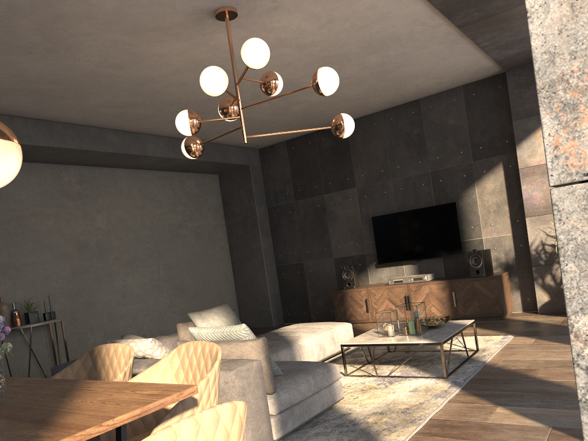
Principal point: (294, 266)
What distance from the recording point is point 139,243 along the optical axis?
24.3 ft

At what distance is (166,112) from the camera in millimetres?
6032

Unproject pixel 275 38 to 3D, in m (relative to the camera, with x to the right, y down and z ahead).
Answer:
(-0.16, -1.99, 4.43)

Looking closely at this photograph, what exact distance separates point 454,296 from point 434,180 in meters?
1.67

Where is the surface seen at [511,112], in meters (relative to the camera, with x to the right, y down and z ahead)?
(2.67, -1.89, 6.20)

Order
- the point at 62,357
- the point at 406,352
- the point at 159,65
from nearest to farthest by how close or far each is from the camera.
the point at 159,65 < the point at 406,352 < the point at 62,357

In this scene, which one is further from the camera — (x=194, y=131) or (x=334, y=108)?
(x=334, y=108)

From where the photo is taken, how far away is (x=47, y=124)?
567cm

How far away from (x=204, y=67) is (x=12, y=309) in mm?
3493

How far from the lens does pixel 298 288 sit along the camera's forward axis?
28.1ft

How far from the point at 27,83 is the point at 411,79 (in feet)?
13.7

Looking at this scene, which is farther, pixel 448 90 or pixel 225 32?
pixel 448 90

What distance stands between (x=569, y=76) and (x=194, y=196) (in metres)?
8.11

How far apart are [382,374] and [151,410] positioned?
10.3 feet

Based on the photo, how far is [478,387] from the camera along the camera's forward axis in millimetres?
3732

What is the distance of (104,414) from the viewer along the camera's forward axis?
1.55 m

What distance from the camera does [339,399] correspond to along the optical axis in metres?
3.67

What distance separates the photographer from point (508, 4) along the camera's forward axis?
431cm

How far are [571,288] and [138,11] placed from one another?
3827mm

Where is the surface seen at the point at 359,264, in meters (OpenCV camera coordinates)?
(1.01, -0.04, 7.85)

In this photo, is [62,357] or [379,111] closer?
[62,357]

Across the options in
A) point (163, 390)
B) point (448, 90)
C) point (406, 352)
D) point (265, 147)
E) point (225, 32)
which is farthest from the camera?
point (265, 147)

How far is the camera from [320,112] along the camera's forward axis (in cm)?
699
